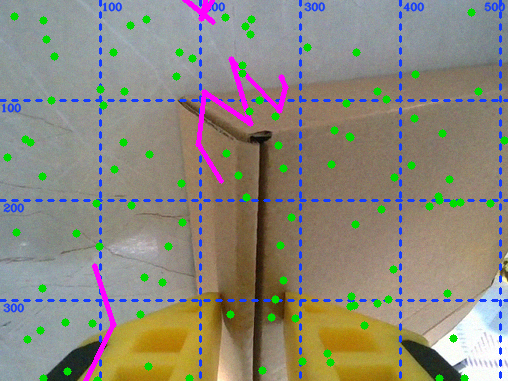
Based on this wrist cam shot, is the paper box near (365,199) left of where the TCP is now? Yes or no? No.
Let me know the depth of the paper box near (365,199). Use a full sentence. The distance from the camera to the paper box near (365,199) is 0.093 m.
